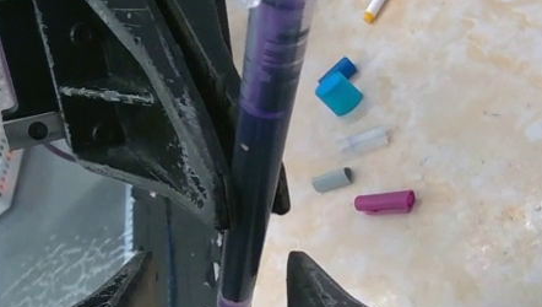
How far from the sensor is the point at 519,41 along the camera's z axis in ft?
1.203

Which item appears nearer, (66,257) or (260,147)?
(260,147)

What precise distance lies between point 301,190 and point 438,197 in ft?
0.388

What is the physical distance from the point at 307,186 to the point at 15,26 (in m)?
0.294

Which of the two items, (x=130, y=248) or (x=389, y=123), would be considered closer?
(x=389, y=123)

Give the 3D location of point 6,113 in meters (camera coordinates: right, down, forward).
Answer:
(-0.086, -0.013, 0.167)

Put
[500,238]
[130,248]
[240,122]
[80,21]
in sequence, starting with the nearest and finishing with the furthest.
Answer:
[240,122] < [80,21] < [500,238] < [130,248]

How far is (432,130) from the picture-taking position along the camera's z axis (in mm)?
375

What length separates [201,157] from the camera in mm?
112

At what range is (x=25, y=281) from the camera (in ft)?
2.154

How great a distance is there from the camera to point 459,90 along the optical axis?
0.378 metres

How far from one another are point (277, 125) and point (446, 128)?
29.6cm

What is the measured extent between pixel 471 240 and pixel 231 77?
0.242 m

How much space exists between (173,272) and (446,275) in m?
0.256

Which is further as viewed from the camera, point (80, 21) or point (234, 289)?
point (80, 21)

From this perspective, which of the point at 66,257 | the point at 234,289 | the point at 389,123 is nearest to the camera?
the point at 234,289

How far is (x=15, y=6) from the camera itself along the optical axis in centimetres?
15.8

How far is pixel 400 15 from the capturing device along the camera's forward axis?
1.493 ft

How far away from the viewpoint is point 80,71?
0.512 ft

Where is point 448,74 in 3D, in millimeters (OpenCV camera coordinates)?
(126, -56, 392)

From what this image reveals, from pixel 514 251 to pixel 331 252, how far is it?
0.402 ft

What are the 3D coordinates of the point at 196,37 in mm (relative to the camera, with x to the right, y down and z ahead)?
(-18, -27, 126)

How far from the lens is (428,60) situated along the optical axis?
1.345ft
